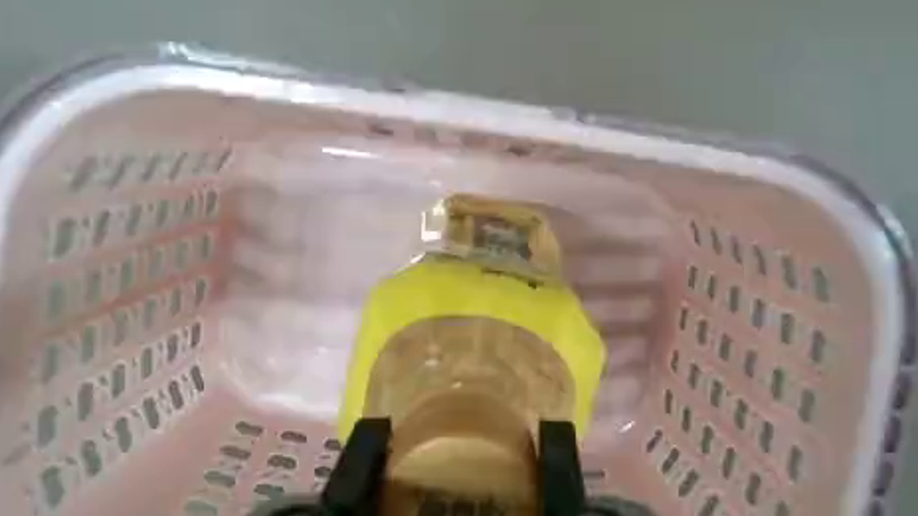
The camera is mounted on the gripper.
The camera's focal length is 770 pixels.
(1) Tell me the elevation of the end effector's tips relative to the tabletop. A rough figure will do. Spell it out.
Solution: twenty-five centimetres
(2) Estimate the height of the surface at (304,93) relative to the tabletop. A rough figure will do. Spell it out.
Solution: seventeen centimetres
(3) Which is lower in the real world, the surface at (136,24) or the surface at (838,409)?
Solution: the surface at (136,24)
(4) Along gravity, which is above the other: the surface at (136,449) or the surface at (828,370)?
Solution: the surface at (828,370)
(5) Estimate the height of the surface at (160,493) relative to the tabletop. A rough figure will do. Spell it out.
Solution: ten centimetres
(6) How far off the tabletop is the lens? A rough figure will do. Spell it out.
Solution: forty centimetres
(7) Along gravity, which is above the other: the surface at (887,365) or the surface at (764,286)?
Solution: the surface at (887,365)
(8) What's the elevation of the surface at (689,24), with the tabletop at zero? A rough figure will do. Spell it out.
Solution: zero centimetres
